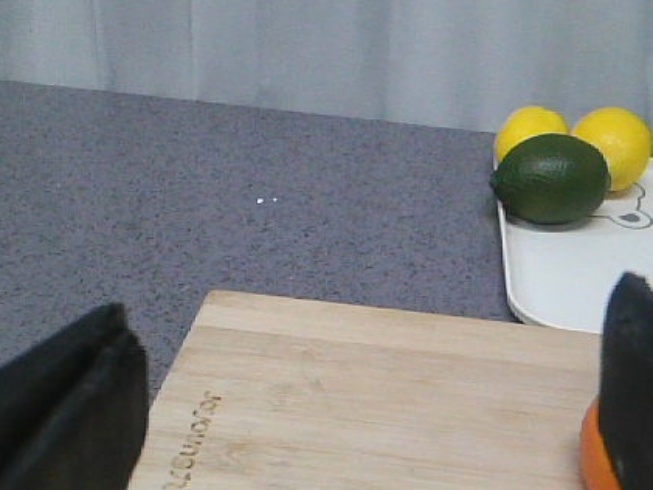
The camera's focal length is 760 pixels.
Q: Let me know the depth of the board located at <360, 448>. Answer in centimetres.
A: about 35.3 centimetres
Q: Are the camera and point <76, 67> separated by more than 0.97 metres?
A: no
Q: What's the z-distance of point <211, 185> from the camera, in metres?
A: about 0.598 metres
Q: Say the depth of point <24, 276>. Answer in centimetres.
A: about 48.6 centimetres
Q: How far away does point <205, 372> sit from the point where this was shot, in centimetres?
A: about 39.3 centimetres
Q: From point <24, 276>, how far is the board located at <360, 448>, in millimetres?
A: about 251 millimetres
